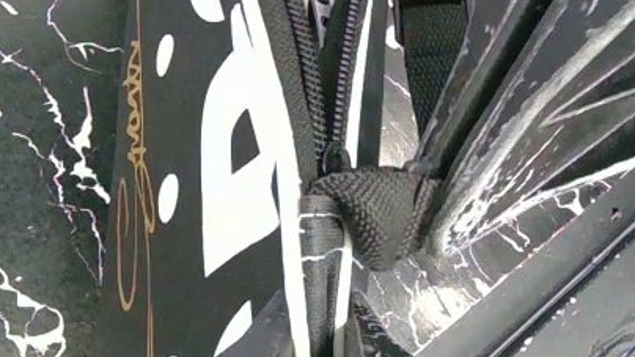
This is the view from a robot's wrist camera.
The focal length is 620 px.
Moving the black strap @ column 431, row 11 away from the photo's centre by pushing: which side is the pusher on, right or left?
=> left
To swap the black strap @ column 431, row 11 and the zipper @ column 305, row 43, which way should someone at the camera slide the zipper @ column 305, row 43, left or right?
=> right
